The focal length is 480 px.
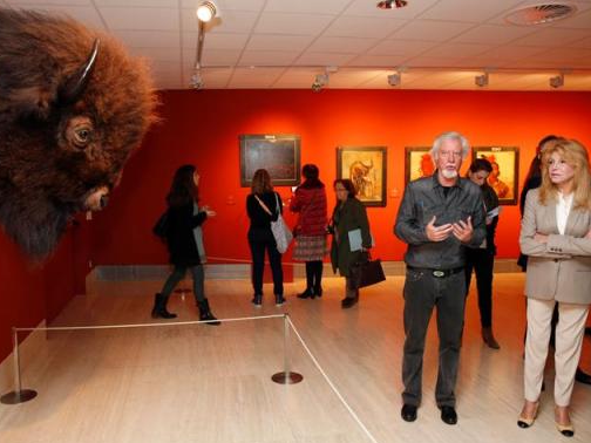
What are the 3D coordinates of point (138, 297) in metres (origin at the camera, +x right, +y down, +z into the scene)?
(-2.59, 1.25, 7.77)

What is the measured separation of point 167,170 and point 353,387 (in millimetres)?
6014

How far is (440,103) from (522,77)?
1529 millimetres

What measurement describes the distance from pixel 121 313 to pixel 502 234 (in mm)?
7494

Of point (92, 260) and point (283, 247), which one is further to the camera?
point (92, 260)

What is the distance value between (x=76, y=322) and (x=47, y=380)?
200 cm

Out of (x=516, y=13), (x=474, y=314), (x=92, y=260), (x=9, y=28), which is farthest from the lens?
(x=92, y=260)

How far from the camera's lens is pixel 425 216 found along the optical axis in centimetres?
358

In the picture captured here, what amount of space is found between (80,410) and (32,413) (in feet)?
1.22

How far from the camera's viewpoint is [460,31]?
5.62 metres

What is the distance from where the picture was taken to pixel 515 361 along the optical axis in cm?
500

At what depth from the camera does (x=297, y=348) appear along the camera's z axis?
17.7ft

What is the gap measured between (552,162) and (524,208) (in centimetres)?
42

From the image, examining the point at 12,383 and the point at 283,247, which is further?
the point at 283,247

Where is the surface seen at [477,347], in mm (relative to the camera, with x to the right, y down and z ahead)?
(1998, 1384, 5368)

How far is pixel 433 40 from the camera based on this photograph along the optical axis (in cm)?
600

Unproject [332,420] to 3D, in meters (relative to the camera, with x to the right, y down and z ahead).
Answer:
(0.28, 1.54, 3.75)

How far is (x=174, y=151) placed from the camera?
8946 mm

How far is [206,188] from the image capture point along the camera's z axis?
9.03 meters

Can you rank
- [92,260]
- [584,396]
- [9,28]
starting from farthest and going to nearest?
[92,260] > [584,396] > [9,28]

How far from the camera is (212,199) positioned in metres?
9.05

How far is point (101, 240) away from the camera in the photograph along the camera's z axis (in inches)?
348

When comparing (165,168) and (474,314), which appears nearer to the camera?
(474,314)
